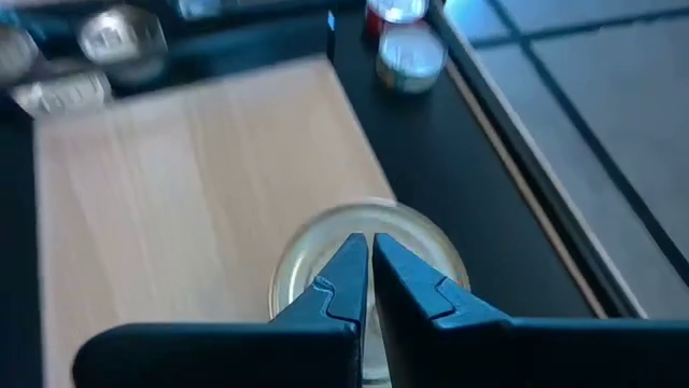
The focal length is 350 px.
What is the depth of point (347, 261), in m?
0.083
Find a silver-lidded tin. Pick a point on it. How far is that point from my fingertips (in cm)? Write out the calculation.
Where the fingertips would meet: at (377, 254), depth: about 10.9 cm
Silver-lidded tin: at (412, 52), depth: about 44.4 cm
Ahead = object depth - fingertip depth = 44.4 - 10.9 = 33.5 cm
Right of the fingertips: about 7.7 cm
Down from the fingertips: about -19.9 cm
Total distance = sqrt(ahead^2 + right^2 + down^2) = sqrt(33.5^2 + 7.7^2 + (-19.9)^2) = 39.7 cm
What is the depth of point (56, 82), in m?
0.369
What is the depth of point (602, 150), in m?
1.472
